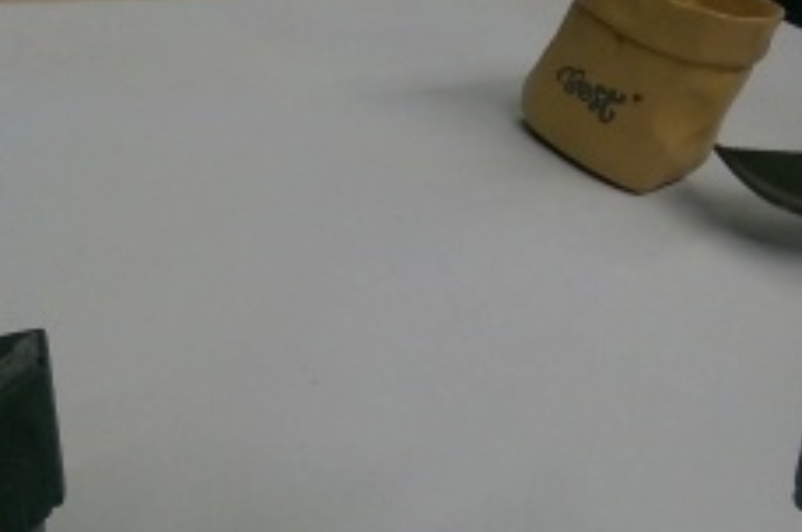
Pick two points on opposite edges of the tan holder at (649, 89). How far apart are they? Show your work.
Real size ≈ 7.4 cm
Edges: (572, 4), (741, 88)
Apparent size = √((741 − 572)² + (88 − 4)²) = 189 px
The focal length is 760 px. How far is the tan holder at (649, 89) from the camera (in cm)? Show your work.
Distance = focal length × real size ÷ apparent size = 760 × 7.4 ÷ 189 = 29.8 cm
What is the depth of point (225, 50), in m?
0.344
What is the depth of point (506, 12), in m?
0.477
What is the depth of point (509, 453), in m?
0.196
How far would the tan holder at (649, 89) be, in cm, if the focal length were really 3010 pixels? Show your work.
Distance = focal length × real size ÷ apparent size = 3010 × 7.4 ÷ 189 = 117.9 cm
